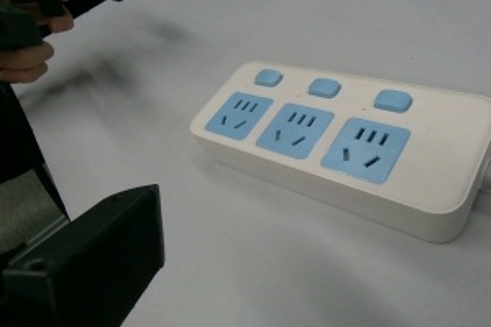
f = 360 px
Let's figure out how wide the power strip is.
The estimated width of the power strip is 0.073 m.

